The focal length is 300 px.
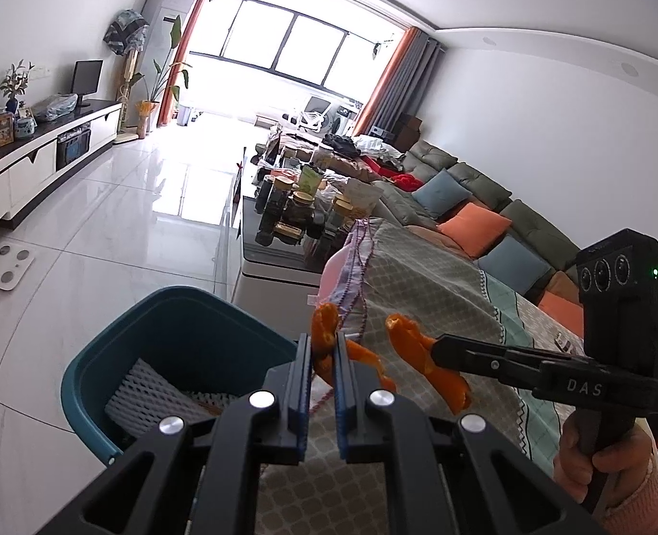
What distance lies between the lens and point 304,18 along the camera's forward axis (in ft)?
11.22

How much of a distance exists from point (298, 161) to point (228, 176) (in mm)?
896

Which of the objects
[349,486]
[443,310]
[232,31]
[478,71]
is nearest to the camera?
[349,486]

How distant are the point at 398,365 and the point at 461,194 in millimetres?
2201

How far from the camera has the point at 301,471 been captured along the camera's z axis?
0.14m

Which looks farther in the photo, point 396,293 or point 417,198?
point 417,198

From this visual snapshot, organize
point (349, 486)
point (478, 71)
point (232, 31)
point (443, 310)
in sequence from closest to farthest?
1. point (349, 486)
2. point (443, 310)
3. point (478, 71)
4. point (232, 31)

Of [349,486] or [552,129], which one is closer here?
[349,486]

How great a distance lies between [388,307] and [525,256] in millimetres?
1656

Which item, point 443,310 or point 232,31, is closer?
point 443,310

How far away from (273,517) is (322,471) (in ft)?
0.13

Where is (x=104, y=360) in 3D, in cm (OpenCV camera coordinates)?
(-20.8, 8.7, 20.7)

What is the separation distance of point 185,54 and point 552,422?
12.572ft

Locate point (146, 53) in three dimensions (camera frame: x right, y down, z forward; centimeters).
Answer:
(-175.1, -206.3, 187.1)

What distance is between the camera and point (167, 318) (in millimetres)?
278

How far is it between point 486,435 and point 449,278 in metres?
0.40

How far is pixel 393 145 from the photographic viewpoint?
10.806 ft

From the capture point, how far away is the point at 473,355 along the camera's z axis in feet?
0.49

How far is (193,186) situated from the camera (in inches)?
75.82

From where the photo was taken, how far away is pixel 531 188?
1.85 m

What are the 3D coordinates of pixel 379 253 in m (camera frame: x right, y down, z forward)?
(0.061, -0.017, 0.353)

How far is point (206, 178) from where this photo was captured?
2.10 metres

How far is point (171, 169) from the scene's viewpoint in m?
2.02
